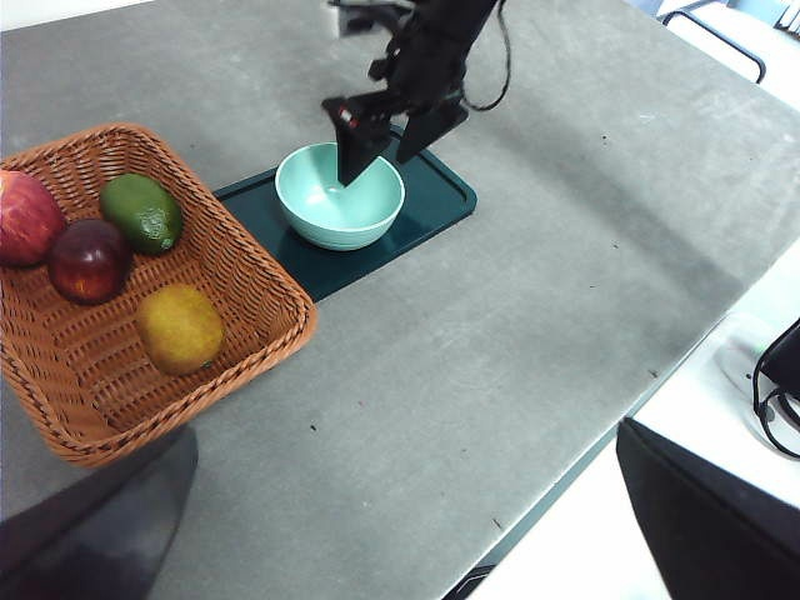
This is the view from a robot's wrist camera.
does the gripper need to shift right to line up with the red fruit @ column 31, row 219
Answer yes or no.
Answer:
No
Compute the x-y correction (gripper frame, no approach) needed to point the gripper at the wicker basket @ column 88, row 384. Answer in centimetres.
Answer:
Left 24.3cm, down 13.9cm
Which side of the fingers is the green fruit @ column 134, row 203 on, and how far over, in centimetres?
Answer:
Left 22.9cm
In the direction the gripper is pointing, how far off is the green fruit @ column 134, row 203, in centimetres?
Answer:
36.6cm
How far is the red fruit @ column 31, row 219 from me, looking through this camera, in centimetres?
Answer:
44.1cm
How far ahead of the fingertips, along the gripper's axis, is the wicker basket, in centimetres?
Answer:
27.5cm
